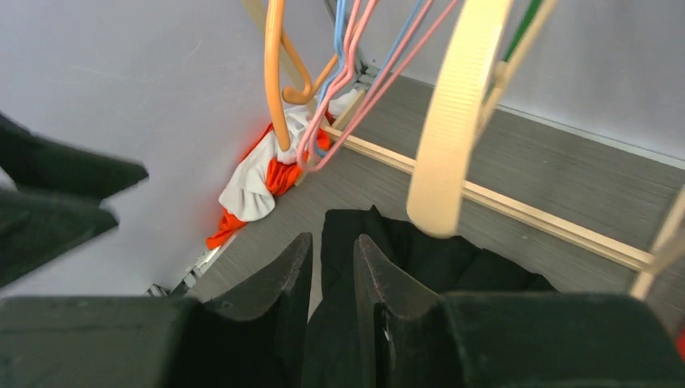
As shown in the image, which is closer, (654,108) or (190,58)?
(654,108)

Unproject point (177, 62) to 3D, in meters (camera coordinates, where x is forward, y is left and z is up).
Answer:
(0.610, 0.283, 0.239)

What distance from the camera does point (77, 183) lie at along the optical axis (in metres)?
0.214

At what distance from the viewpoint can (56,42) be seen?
19.14 inches

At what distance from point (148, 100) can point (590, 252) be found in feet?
2.450

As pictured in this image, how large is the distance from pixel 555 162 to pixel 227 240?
2.172 feet

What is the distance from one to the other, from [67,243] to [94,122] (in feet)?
1.632

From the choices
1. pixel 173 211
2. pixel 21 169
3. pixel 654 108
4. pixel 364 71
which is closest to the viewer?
pixel 21 169

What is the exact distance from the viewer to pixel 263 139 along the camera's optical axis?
0.775 metres

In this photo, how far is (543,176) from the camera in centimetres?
58.3

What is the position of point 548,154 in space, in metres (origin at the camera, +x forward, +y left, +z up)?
(0.599, -0.362, 0.075)

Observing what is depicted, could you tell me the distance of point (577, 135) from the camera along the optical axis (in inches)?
23.43

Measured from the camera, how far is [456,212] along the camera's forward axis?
0.531ft

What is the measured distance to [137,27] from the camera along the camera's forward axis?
545mm

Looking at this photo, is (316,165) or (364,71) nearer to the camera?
(316,165)

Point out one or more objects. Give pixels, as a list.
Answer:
- cream hanger (456, 121)

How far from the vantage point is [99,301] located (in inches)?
1.32

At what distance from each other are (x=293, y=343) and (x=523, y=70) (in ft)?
2.150
